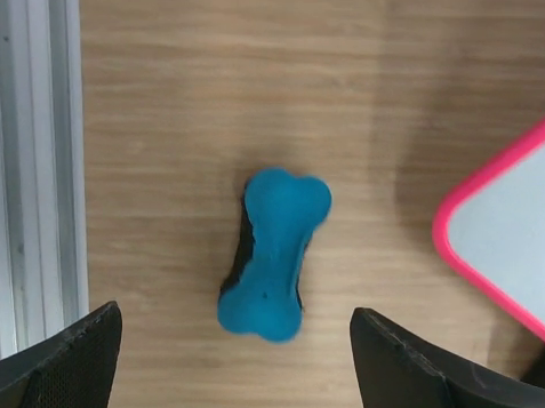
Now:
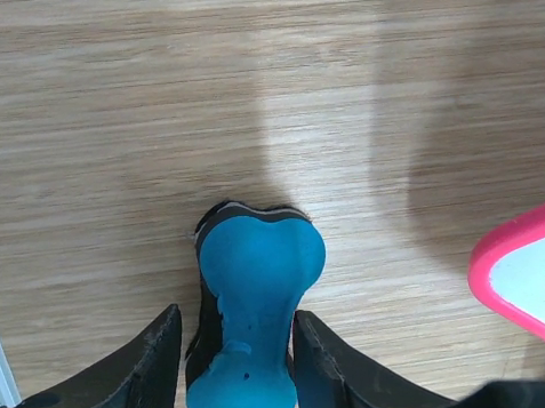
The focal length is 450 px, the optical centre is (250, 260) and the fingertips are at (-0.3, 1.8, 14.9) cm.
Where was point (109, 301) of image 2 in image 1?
[171, 235]
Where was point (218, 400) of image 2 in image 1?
[242, 314]
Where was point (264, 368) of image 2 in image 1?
[279, 290]
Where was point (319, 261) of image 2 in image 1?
[326, 207]
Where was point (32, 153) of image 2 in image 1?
[144, 121]
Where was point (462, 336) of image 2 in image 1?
[437, 310]
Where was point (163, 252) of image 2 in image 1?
[217, 203]
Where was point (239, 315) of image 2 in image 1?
[266, 242]
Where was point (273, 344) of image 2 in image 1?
[288, 270]
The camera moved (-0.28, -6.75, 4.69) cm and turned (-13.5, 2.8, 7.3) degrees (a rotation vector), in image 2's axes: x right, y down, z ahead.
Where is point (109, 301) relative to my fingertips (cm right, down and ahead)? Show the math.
Same point in image 1: (171, 235)
Lens distortion: small
Without the rotation = (171, 235) rotated by (13.5, -2.8, -7.3) degrees = (135, 137)
Disparity in y = 137 − 301 = -164 px
Pixels from centre = 137 − 260 = -123 px
Depth = (focal length × move down − pixels from centre × move ahead) ÷ disparity = (450 × (-6.75) − (-123) × 4.69) ÷ (-164) = (-3037.5 − (-576.87)) ÷ (-164) = -2460.63 ÷ (-164) = 15.0 cm
Right of the camera = (x − centre x) × depth ÷ focal length = (109 − 250) × 15.0 ÷ 450 = -4.7 cm
Down from the camera = (y − centre y) × depth ÷ focal length = (301 − 260) × 15.0 ÷ 450 = 1.4 cm
From the fingertips = (right, down, depth) − fingertips = (-4.7, 1.4, 15.0) − (-0.3, 1.8, 14.9) = (-4.4, -0.4, 0.1) cm
Would the fingertips close on that exact spot? maybe
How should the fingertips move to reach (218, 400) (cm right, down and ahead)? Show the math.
Same point in image 1: (242, 314)
Lens distortion: small
Without the rotation = (242, 314) rotated by (13.5, -2.8, -7.3) degrees = (220, 210)
Disparity in y = 210 − 400 = -190 px
Pixels from centre = 210 − 260 = -50 px
Depth = (focal length × move down − pixels from centre × move ahead) ÷ disparity = (450 × (-6.75) − (-50) × 4.69) ÷ (-190) = (-3037.5 − (-234.5)) ÷ (-190) = -2803 ÷ (-190) = 14.8 cm
Right of the camera = (x − centre x) × depth ÷ focal length = (218 − 250) × 14.8 ÷ 450 = -1.1 cm
Down from the camera = (y − centre y) × depth ÷ focal length = (400 − 260) × 14.8 ÷ 450 = 4.6 cm
From the fingertips = (right, down, depth) − fingertips = (-1.1, 4.6, 14.8) − (-0.3, 1.8, 14.9) = (-0.8, 2.8, -0.1) cm
Would the fingertips close on that exact spot? maybe
